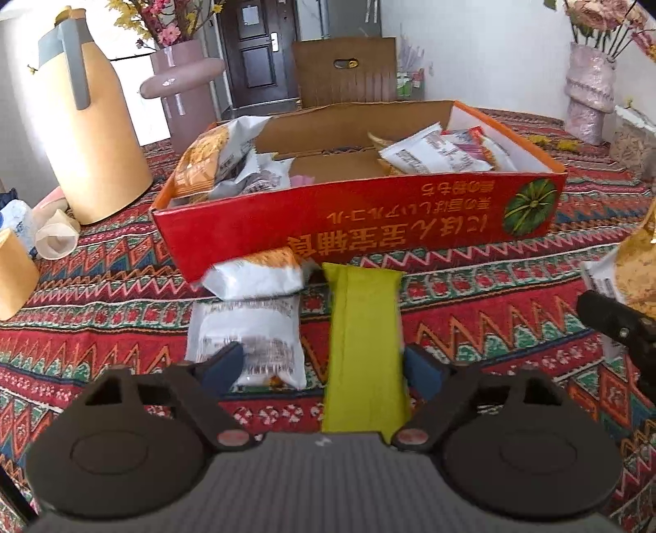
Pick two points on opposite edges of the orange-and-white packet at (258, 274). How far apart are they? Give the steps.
Physical size ≈ 2.8 cm
Edge pixels: (254, 253), (264, 298)
Size in the image = √((264 − 254)² + (298 − 253)²) = 46 px
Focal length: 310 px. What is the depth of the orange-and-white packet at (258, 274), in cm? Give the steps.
Distance from the camera = focal length × physical size ÷ size in the image = 310 × 2.8 ÷ 46 = 18.9 cm
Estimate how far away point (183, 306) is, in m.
0.207
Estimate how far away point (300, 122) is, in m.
0.347
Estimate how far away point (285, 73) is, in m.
3.717
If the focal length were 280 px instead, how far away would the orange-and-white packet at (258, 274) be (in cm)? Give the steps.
Distance from the camera = focal length × physical size ÷ size in the image = 280 × 2.8 ÷ 46 = 17.0 cm
